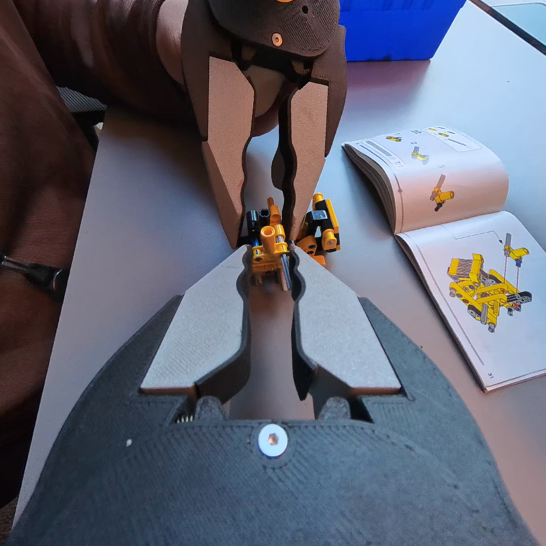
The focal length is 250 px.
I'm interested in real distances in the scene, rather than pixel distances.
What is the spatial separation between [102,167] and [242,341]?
26.1 centimetres

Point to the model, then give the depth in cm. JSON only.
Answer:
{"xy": [321, 229], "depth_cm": 16.3}

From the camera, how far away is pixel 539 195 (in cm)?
22.3

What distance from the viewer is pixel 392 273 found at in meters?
0.19

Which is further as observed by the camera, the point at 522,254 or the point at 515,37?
the point at 515,37

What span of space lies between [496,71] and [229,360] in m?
0.49

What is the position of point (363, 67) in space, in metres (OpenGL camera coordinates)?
(0.120, 0.274, -0.326)

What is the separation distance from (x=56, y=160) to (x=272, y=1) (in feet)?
0.74

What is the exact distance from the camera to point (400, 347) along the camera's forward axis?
0.246 feet

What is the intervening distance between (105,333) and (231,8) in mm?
202

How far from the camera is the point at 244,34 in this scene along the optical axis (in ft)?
0.41

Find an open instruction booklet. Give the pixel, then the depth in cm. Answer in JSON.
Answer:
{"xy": [486, 264], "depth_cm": 18.7}

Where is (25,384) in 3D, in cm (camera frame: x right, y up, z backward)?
(-20.3, -9.1, -20.0)

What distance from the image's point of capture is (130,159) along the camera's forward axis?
0.24 m

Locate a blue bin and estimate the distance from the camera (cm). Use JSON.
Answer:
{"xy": [400, 19], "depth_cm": 29.1}

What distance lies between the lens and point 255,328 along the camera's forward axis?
0.554ft

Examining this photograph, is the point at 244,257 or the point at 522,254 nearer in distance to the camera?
the point at 244,257

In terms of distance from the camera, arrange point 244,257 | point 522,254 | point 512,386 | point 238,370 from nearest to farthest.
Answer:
point 238,370, point 244,257, point 512,386, point 522,254

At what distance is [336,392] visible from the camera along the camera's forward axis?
65 millimetres

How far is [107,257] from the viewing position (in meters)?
0.19

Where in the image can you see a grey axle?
(285, 274)
